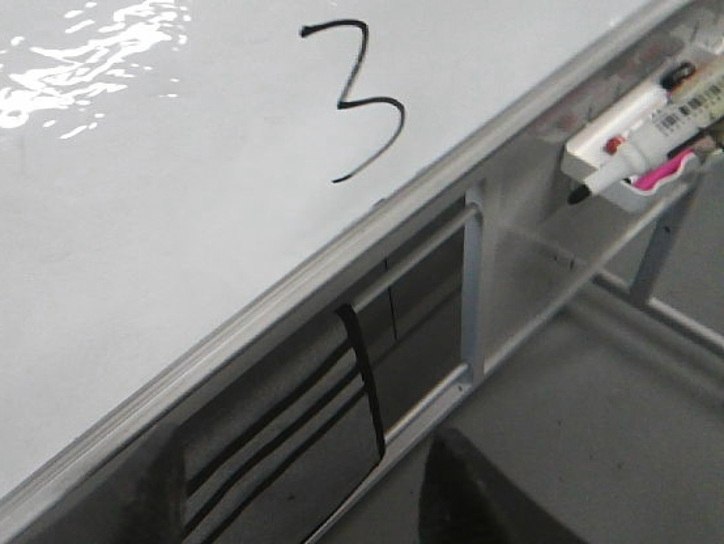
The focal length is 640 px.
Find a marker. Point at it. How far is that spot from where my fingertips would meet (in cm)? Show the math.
Where the fingertips would meet: at (304, 471), depth ≈ 11.6 cm
Marker: at (695, 110), depth ≈ 51.6 cm
Ahead = object depth - fingertip depth = 51.6 - 11.6 = 40.0 cm
Right of the fingertips ≈ 30.9 cm
Down from the fingertips ≈ -17.3 cm
Straight-line distance = √(ahead² + right² + down²) = √(40.0² + 30.9² + (-17.3)²) = 53.4 cm
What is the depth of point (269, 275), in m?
0.350
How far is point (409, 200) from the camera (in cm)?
38.2
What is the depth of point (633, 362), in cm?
118.8
